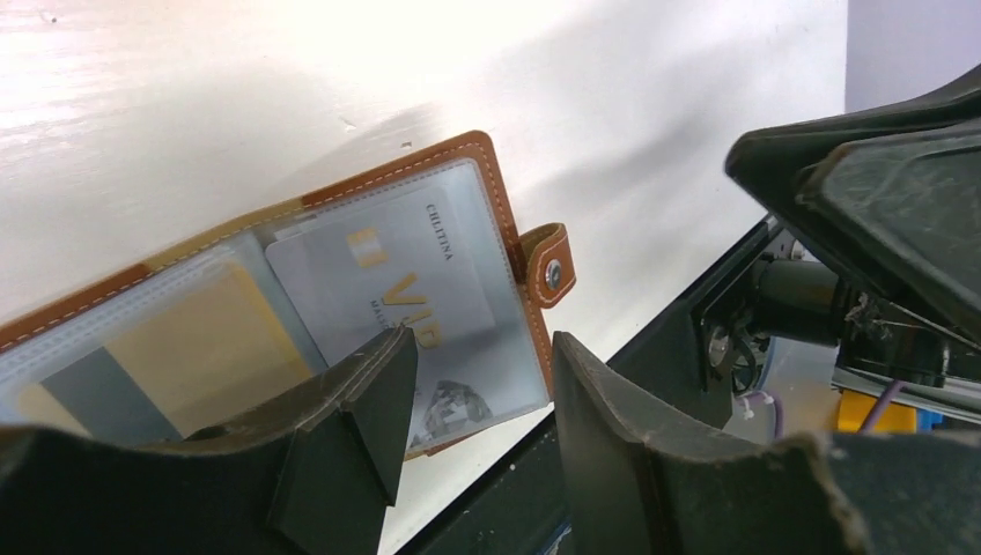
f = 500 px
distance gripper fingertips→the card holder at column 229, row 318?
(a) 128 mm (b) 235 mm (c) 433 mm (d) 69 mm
d
